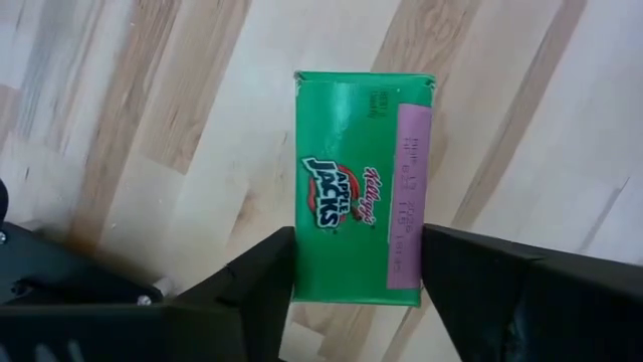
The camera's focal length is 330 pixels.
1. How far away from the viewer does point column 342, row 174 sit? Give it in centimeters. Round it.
8 cm
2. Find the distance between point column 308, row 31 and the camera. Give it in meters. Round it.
0.21 m
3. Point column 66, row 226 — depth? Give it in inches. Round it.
9 in
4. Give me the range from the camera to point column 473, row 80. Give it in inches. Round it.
8 in
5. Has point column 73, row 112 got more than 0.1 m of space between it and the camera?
yep
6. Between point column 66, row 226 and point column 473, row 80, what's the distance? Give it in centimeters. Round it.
30 cm
